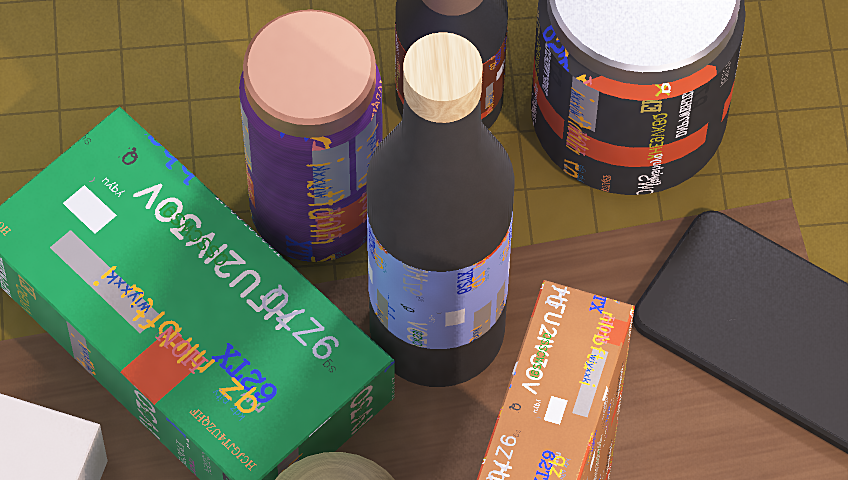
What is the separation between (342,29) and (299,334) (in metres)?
0.134

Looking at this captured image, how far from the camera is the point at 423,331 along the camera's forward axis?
1388 millimetres

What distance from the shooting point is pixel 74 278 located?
1415mm

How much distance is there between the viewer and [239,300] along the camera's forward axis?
1.411 meters

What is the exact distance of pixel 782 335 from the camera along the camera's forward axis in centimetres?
144.1

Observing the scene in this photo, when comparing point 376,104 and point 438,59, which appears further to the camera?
point 376,104

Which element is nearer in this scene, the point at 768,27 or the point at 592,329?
the point at 592,329

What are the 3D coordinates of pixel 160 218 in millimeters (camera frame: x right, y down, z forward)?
(-115, -9, 1428)

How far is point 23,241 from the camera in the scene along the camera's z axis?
142.3cm

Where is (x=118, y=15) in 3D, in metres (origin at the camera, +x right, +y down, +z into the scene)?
(-0.142, -0.104, 1.522)

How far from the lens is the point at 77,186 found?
1.435 metres

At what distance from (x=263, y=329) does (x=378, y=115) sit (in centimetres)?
10.6

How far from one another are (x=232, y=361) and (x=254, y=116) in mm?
108

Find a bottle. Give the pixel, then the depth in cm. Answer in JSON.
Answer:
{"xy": [439, 222], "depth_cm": 130.5}

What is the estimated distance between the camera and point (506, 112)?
4.922 ft

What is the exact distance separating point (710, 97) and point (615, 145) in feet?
0.157

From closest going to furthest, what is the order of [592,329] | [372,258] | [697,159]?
[592,329] → [372,258] → [697,159]

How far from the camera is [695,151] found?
1457 mm
